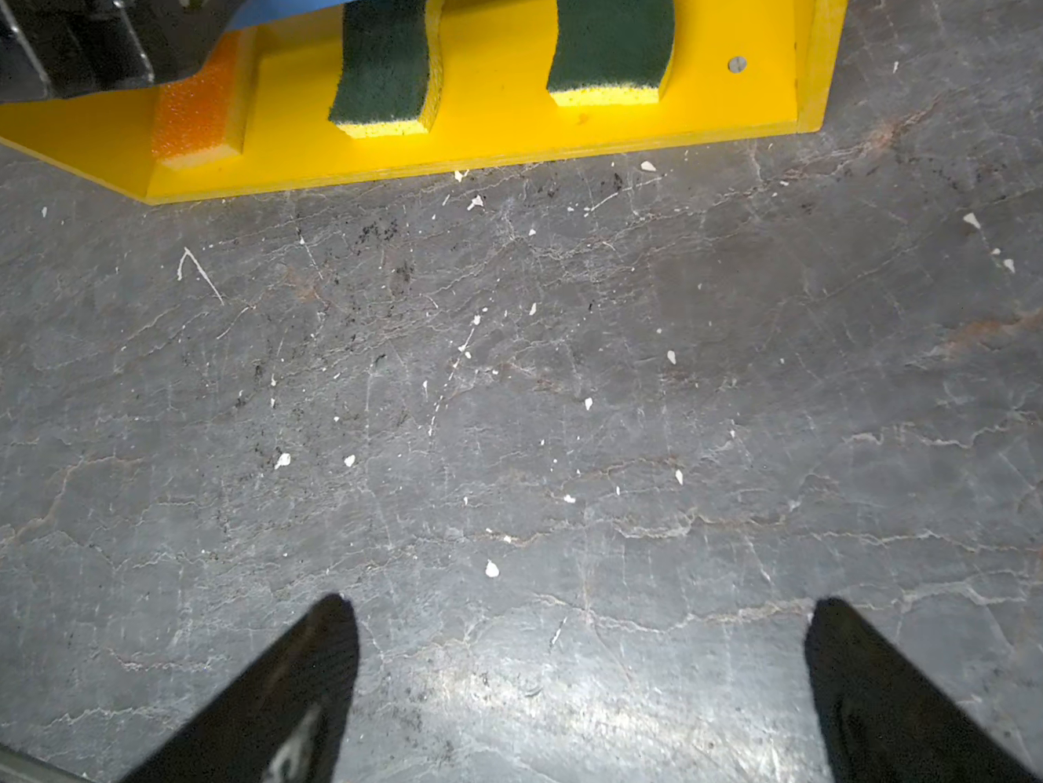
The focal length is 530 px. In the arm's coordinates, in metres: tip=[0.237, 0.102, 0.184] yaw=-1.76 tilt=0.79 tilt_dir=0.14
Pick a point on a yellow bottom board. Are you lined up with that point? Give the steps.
Yellow bottom board: pixel (500, 116)
Spot straight below the gripper: (689, 528)
Offset right in the image ≈ -0.103 m
Offset up in the image ≈ 0.228 m
Image right, in the arm's axes = (cos(yaw), sin(yaw)) = (cos(-1.76), sin(-1.76)) = (-0.188, -0.982)
Image up, in the arm's axes = (-sin(yaw), cos(yaw)) = (0.982, -0.188)
Move = offset right × image right + offset up × image up = -0.103 × (-0.188, -0.982) + 0.228 × (0.982, -0.188) = (0.243, 0.058) m
Goal = tip + move = (0.237, 0.102) + (0.243, 0.058) = (0.480, 0.160) m
Distance to move = √(0.243² + 0.058²) = 0.250 m
Lined up (within 0.02 m)? 0.250 ≥ 0.02, so no
